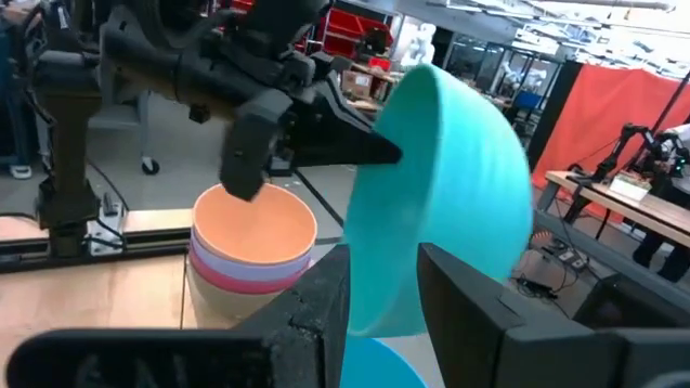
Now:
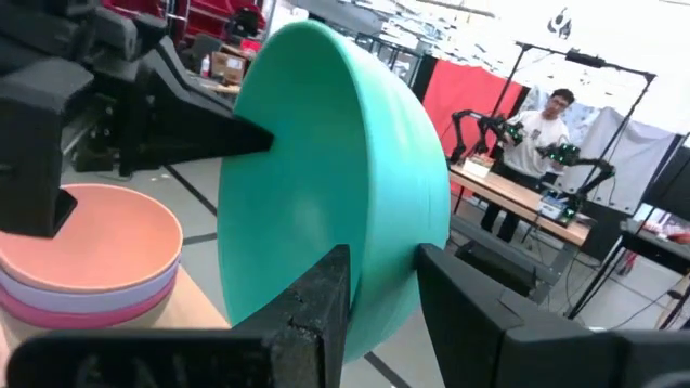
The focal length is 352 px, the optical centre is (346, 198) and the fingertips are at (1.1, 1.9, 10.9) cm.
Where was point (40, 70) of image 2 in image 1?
[266, 97]
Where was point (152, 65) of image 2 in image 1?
[323, 92]
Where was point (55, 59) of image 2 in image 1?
[273, 89]
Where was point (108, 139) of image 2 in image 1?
[288, 141]
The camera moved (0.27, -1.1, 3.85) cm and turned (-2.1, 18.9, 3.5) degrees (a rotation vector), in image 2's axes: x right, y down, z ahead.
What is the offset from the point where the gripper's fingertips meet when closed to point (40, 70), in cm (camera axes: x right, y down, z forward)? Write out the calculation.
Same point in image 1: (266, 97)
Lens distortion: small
With the camera's turn undone = (266, 97) rotated by (2.1, -18.9, -3.5) degrees = (119, 76)
Shift in x = 119 - 40 = 79 px
Pixels from centre = 119 - 346 = -227 px
Depth = (focal length * move right - pixels from centre * move ahead) / shift = (352 * 0.27 - (-227) * 3.85) / 79 = (95.04 - (-873.95)) / 79 = 968.99 / 79 = 12.3 cm
Right of the camera = (x - centre x) * depth / focal length = (40 - 346) * 12.3 / 352 = -10.7 cm
Down from the camera = (y - centre y) * depth / focal length = (70 - 198) * 12.3 / 352 = -4.5 cm
From the fingertips = (right, down, depth) - fingertips = (-10.7, -4.5, 12.3) - (1.1, 1.9, 10.9) = (-11.8, -6.4, 1.4) cm
If I closed now, would that point be between the fingertips? no
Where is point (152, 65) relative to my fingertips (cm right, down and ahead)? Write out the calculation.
Same point in image 1: (323, 92)
Lens distortion: small
With the camera's turn undone = (323, 92) rotated by (2.1, -18.9, -3.5) degrees = (190, 73)
Shift in x = 190 - 152 = 38 px
Pixels from centre = 190 - 346 = -156 px
Depth = (focal length * move right - pixels from centre * move ahead) / shift = (352 * 0.27 - (-156) * 3.85) / 38 = (95.04 - (-600.6)) / 38 = 695.64 / 38 = 18.3 cm
Right of the camera = (x - centre x) * depth / focal length = (152 - 346) * 18.3 / 352 = -10.1 cm
Down from the camera = (y - centre y) * depth / focal length = (65 - 198) * 18.3 / 352 = -6.9 cm
From the fingertips = (right, down, depth) - fingertips = (-10.1, -6.9, 18.3) - (1.1, 1.9, 10.9) = (-11.2, -8.8, 7.4) cm
If I closed now, would that point be between the fingertips? no
